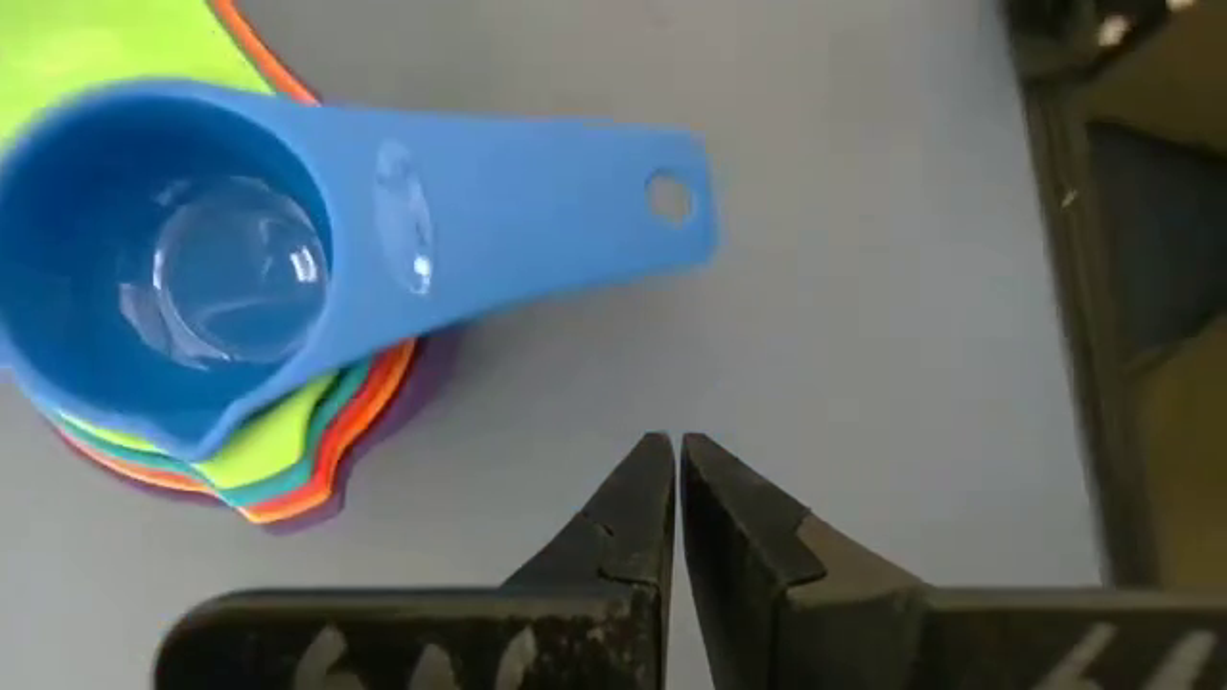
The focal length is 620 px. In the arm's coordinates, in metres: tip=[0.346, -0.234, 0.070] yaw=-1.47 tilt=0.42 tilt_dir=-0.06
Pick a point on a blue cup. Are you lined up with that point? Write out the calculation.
Blue cup: at (250, 232)
Going straight down, the gripper lands at: (635, 431)
Offset right in the picture ≈ -0.089 m
Offset up in the picture ≈ 0.047 m
Picture right, in the arm's axes = (cos(yaw), sin(yaw)) = (cos(-1.47), sin(-1.47)) = (0.101, -0.995)
Picture up, in the arm's axes = (-sin(yaw), cos(yaw)) = (0.995, 0.101)
Move = offset right × picture right + offset up × picture up = -0.089 × (0.101, -0.995) + 0.047 × (0.995, 0.101) = (0.038, 0.093) m
Target = tip + move = (0.346, -0.234) + (0.038, 0.093) = (0.384, -0.141) m
Length of the move = √(0.038² + 0.093²) = 0.100 m
Lined up (within 0.02 m)? 0.100 ≥ 0.02, so no
